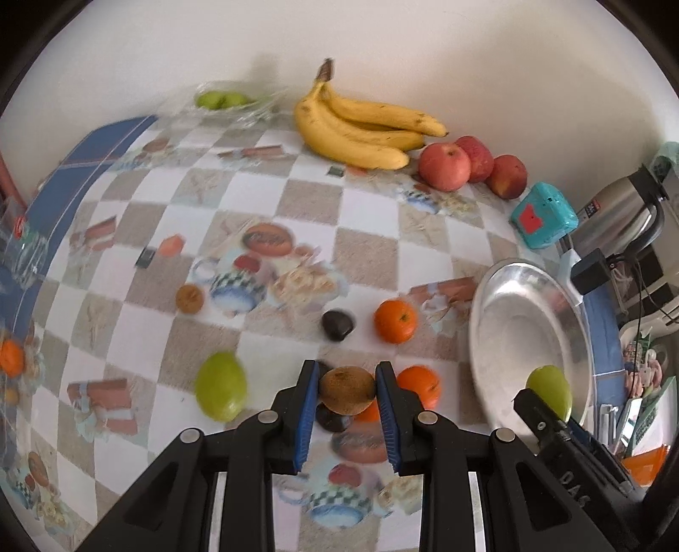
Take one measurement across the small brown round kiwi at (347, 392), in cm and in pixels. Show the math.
Real size: about 2.2 cm
Opposite edges: (347, 366), (347, 415)
Size in the image = 415 - 366 = 49 px
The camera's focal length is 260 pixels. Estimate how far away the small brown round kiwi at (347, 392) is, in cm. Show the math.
Distance = focal length * real size / size in the image = 260 * 2.2 / 49 = 11.7 cm
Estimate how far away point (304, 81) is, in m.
0.31
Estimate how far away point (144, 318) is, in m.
0.19
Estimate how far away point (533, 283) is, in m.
0.28
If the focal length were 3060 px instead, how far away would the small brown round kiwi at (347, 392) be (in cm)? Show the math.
Distance = focal length * real size / size in the image = 3060 * 2.2 / 49 = 137.4 cm
